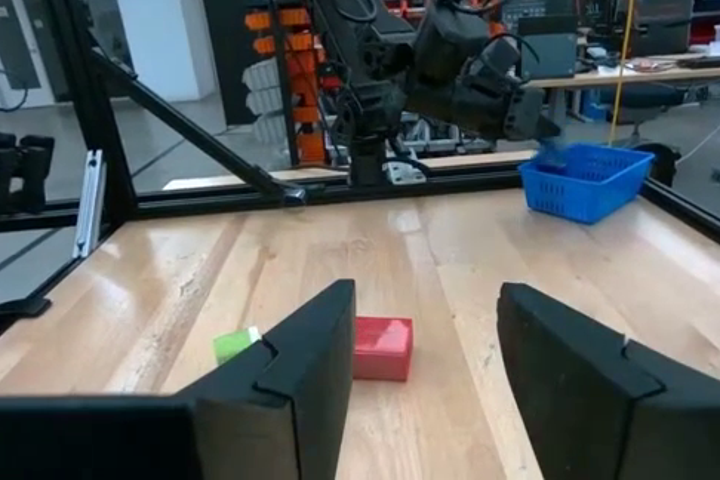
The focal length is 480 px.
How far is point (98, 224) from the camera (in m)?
0.624
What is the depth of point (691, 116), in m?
3.851
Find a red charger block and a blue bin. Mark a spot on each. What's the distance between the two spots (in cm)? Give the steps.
Red charger block: pixel (384, 332), depth: about 36.3 cm
Blue bin: pixel (581, 191), depth: about 55.7 cm
Difference in the image plane: about 25.9 cm
Depth difference = 55.7 - 36.3 = 19.4 cm
Distance = sqrt(difference in the image plane^2 + depth difference^2) = sqrt(25.9^2 + 19.4^2) = 32.4 cm
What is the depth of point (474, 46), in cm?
50.2
